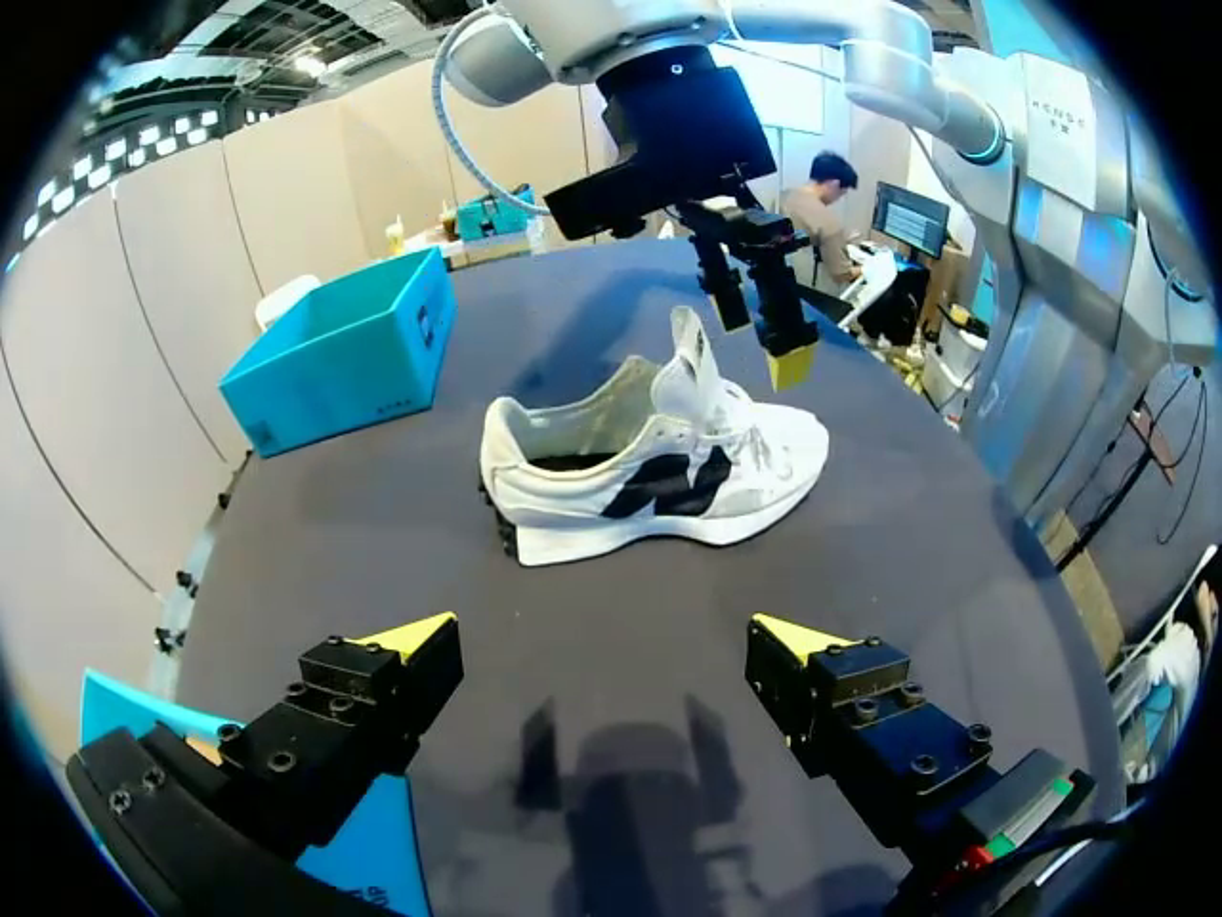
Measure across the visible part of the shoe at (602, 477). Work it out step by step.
True span ~ 22.1 cm
Edge pixels: (500, 530), (752, 402)
Apparent span = sqrt((752 - 500)**2 + (530 - 402)**2) = 283 px
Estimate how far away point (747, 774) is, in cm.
18.4
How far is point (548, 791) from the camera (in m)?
0.186
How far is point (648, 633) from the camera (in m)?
0.262
